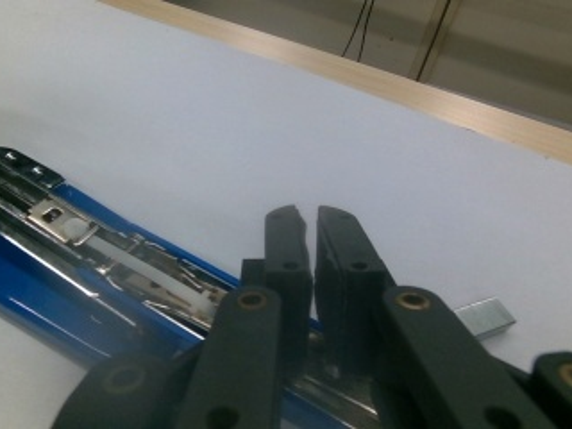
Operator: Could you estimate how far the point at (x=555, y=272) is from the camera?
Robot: 7.6 inches
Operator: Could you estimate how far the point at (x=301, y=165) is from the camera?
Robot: 8.8 inches
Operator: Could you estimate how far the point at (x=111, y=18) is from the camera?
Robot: 13.1 inches
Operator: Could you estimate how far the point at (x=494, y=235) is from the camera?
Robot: 8.1 inches
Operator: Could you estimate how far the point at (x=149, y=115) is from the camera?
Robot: 9.3 inches
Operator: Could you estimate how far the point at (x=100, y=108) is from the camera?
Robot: 9.3 inches
